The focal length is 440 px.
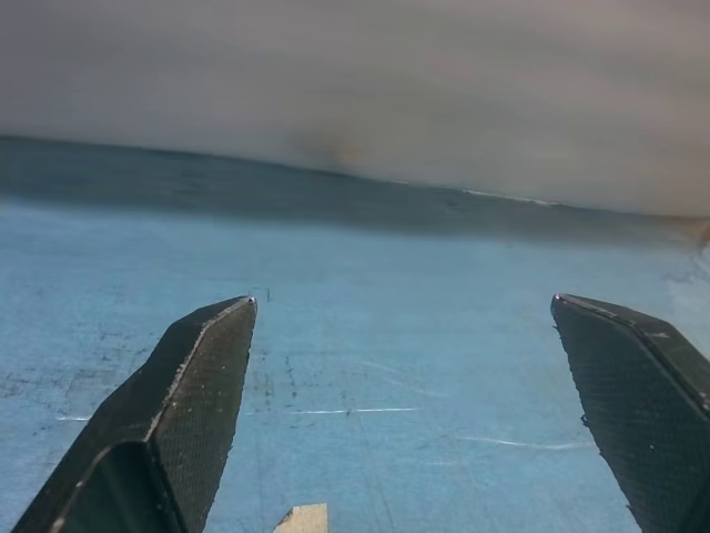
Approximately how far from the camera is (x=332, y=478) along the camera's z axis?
189 millimetres

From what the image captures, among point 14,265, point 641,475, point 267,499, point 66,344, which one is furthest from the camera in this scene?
point 14,265

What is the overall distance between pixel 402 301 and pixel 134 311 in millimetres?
190

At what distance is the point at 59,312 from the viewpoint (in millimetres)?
252

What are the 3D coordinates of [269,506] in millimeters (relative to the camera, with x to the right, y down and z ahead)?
(-35, 92, 171)

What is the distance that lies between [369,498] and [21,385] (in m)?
0.17

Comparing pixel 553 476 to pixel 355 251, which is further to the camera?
pixel 355 251

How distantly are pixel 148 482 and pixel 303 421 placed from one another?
0.16m

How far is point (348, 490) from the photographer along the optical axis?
18.5cm

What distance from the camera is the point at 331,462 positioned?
7.72 inches

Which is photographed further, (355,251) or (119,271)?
(355,251)

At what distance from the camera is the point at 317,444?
203mm

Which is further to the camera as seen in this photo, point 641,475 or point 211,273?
point 211,273

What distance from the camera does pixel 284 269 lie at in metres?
0.36

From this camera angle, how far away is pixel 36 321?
0.24 meters

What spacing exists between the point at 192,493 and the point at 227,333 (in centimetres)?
3.0

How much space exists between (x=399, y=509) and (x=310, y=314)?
0.490 ft

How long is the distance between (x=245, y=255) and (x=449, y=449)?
0.751ft

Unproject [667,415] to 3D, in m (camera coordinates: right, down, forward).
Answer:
(0.048, 0.022, 0.068)

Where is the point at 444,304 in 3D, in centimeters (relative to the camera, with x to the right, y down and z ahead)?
(7.0, 2.5, 35.4)

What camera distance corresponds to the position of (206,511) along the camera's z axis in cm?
7.6

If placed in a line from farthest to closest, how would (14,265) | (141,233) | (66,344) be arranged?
(141,233) > (14,265) > (66,344)

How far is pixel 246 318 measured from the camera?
0.10 m
